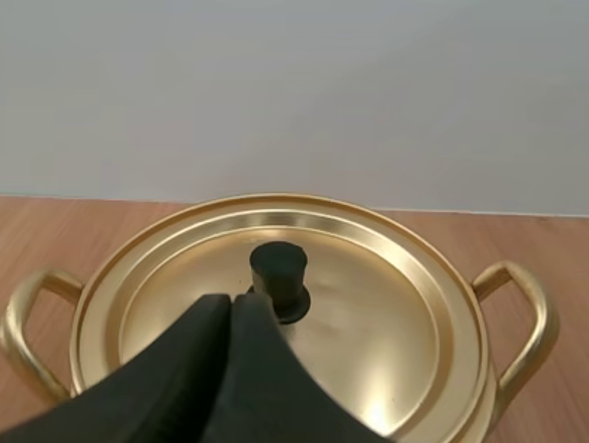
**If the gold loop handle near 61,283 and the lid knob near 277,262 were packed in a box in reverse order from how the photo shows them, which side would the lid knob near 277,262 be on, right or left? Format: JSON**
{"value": "left"}

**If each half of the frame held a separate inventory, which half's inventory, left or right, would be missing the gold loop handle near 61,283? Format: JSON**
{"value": "right"}

